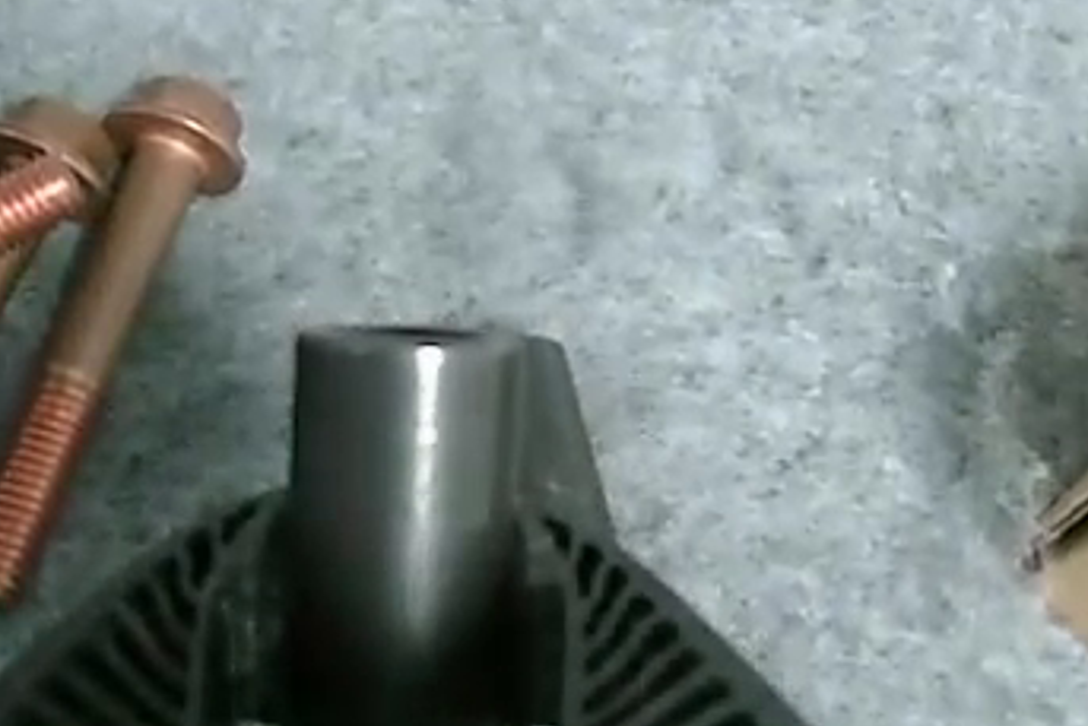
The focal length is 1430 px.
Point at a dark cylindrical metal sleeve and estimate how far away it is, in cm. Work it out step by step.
Location: (398, 534)
Endpoints: (280, 561), (521, 561)
Size in pixels = 521 − 280 = 241 px
Real size ≈ 1.9 cm
Distance = focal length × real size / size in pixels = 1430 × 1.9 / 241 = 11.3 cm
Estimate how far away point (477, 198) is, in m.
0.207
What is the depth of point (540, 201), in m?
0.208
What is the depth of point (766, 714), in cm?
9.6
